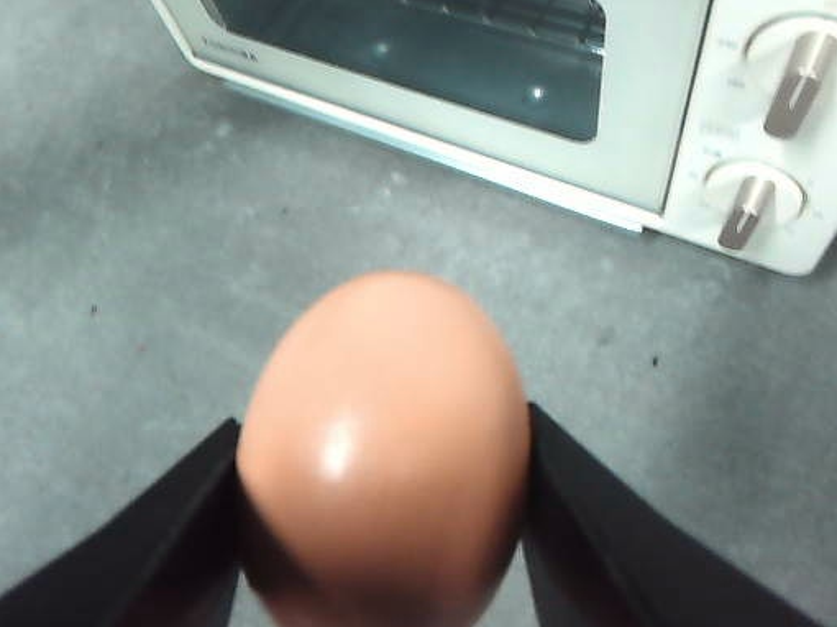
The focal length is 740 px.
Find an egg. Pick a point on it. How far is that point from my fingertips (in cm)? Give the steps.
Where the fingertips would meet: pixel (383, 434), depth ≈ 12.3 cm
Egg: pixel (384, 443), depth ≈ 8.8 cm
Forward = object depth - fingertip depth = 8.8 - 12.3 = -3.5 cm
Right of the fingertips ≈ 0.0 cm
Down from the fingertips ≈ -0.7 cm
Total distance = √(forward² + right² + down²) = √((-3.5)² + 0.0² + (-0.7)²) = 3.6 cm
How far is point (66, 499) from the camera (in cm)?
37.4
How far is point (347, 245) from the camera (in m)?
0.413
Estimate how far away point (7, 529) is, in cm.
37.3
